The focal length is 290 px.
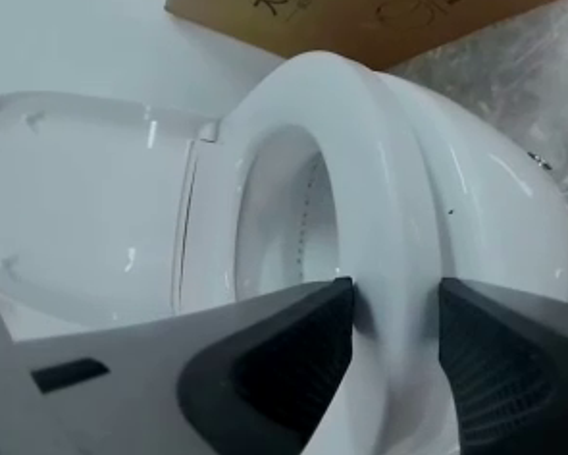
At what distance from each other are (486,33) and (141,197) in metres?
0.787

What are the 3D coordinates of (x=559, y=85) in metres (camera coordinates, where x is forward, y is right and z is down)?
(0.298, 0.456, -0.222)

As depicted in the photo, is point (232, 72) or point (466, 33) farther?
point (232, 72)

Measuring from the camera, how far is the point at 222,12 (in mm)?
647

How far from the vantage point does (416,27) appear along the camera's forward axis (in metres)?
0.511

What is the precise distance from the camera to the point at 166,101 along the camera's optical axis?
2.505 feet

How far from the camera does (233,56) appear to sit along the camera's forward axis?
2.634 feet

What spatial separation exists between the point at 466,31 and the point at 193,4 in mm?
701

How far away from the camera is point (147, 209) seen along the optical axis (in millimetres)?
553

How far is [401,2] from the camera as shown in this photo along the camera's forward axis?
0.444 metres

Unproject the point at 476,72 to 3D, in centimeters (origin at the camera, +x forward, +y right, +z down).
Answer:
(46.4, 40.2, -32.7)

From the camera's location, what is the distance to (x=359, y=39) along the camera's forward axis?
62.8 cm

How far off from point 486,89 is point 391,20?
0.906 ft

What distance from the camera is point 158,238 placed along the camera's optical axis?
1.832 ft

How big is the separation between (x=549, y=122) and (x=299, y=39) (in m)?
0.667
